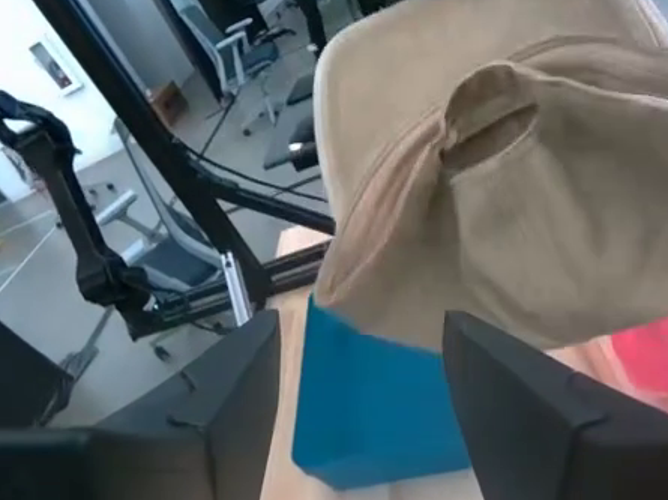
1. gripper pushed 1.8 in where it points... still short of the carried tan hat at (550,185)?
yes
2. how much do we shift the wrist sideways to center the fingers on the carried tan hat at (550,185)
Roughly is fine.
right 9 cm
